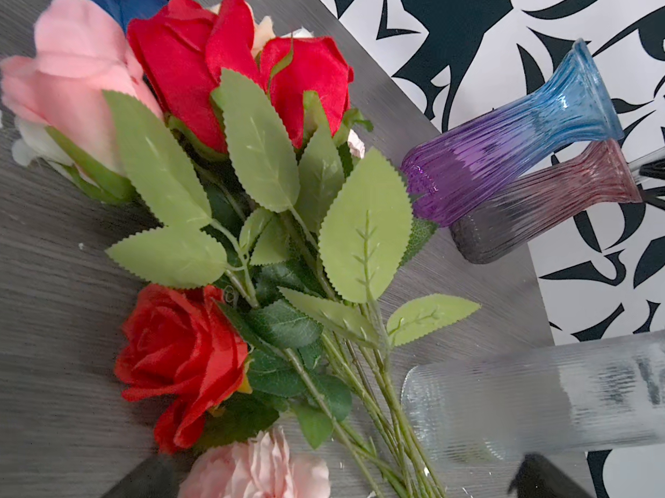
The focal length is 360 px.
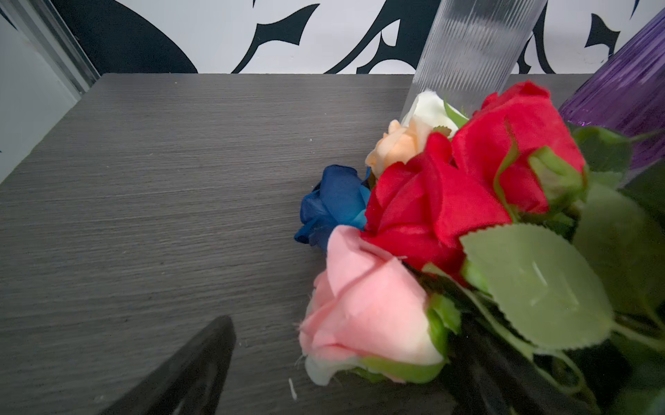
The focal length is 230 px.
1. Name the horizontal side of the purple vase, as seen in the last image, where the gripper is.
Left.
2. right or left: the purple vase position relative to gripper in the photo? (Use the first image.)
Right.
